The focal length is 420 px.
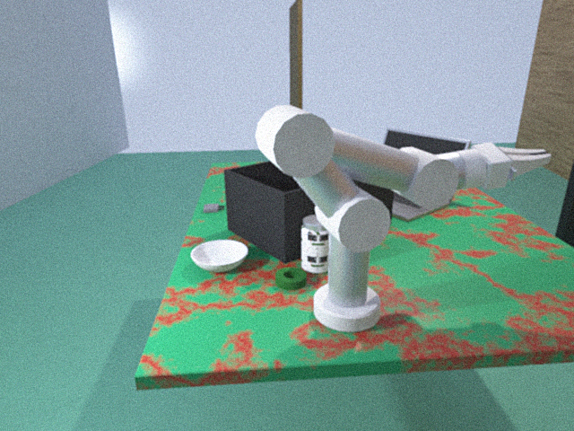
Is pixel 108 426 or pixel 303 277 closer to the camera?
pixel 303 277

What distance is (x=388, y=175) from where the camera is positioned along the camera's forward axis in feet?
2.300

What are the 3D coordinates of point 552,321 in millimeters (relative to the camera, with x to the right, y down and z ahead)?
(479, 190, 756)

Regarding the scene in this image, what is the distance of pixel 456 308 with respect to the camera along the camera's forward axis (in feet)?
2.610

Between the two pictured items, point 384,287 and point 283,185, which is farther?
point 283,185

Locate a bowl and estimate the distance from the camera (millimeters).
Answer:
[219,255], 997 millimeters

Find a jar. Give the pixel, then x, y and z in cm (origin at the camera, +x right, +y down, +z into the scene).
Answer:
(314,246), at (5.8, 6.6, 89.4)

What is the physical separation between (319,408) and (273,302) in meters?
0.912

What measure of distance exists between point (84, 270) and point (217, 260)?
74.70 inches

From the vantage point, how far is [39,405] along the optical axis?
5.147ft

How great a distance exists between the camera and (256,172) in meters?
1.155

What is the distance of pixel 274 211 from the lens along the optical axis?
37.39 inches

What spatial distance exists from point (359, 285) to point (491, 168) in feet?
1.042

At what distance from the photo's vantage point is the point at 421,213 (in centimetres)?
122.5

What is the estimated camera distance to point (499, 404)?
5.083 feet

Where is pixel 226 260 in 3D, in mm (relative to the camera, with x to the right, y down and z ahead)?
(-141, 106, 977)

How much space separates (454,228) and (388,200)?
19.6 centimetres

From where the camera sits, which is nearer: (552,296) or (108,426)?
(552,296)

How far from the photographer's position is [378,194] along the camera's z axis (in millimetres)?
1111
